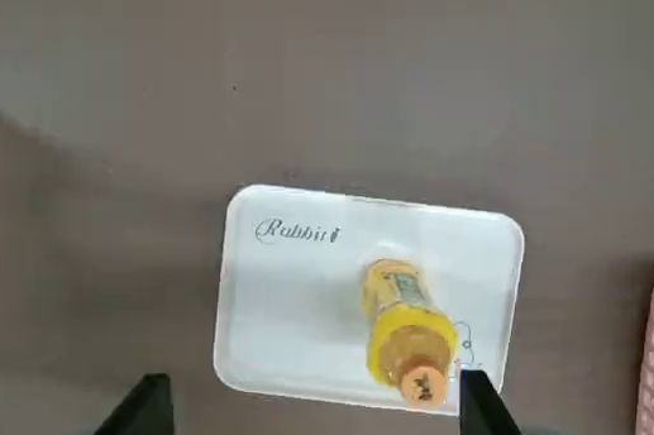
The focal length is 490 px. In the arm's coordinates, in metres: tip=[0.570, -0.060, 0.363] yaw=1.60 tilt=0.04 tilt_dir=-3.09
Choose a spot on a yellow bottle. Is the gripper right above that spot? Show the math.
Yellow bottle: pixel (411, 347)
Where the gripper would land: (340, 230)
Offset right in the picture ≈ 0.049 m
Offset up in the picture ≈ -0.054 m
Picture right, in the arm's axes = (cos(yaw), sin(yaw)) = (cos(1.60), sin(1.60)) = (-0.029, 1.000)
Picture up, in the arm's axes = (-sin(yaw), cos(yaw)) = (-1.000, -0.029)
Move = offset right × picture right + offset up × picture up = 0.049 × (-0.029, 1.000) + (-0.054) × (-1.000, -0.029) = (0.053, 0.051) m
New position = tip + move = (0.570, -0.060) + (0.053, 0.051) = (0.623, -0.009) m
Distance to move = √(0.053² + 0.051²) = 0.074 m
Lined up (within 0.02 m)? 0.074 ≥ 0.02, so no
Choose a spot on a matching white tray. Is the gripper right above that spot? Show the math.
Matching white tray: pixel (299, 245)
Where the gripper would land: (340, 230)
Offset right in the picture ≈ -0.043 m
Offset up in the picture ≈ -0.016 m
Picture right, in the arm's axes = (cos(yaw), sin(yaw)) = (cos(1.60), sin(1.60)) = (-0.029, 1.000)
Picture up, in the arm's axes = (-sin(yaw), cos(yaw)) = (-1.000, -0.029)
Move = offset right × picture right + offset up × picture up = -0.043 × (-0.029, 1.000) + (-0.016) × (-1.000, -0.029) = (0.017, -0.043) m
New position = tip + move = (0.570, -0.060) + (0.017, -0.043) = (0.587, -0.103) m
Distance to move = √(0.017² + (-0.043)²) = 0.046 m
Lined up (within 0.02 m)? 0.046 ≥ 0.02, so no
